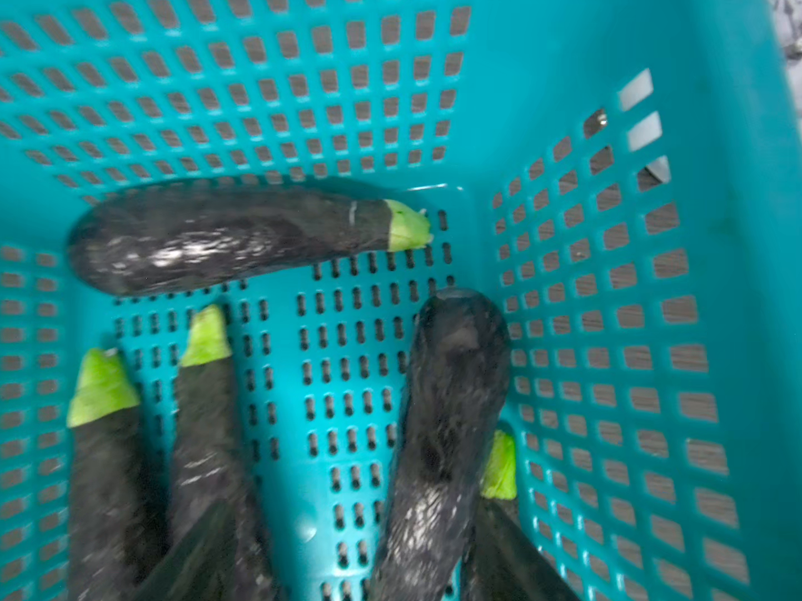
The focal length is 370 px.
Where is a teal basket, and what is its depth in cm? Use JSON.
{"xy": [496, 95], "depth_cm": 13.1}
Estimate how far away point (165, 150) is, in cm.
14.7
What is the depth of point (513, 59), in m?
0.118
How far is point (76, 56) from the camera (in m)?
0.111
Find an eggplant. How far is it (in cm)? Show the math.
Location: (459, 361)
Edges: (395, 459), (482, 474)
Apparent size = √((482 - 395)² + (474 - 459)²) = 88 px
Real size ≈ 3.0 cm
Depth = focal length · real size / apparent size = 370 · 3.0 / 88 = 12.6 cm
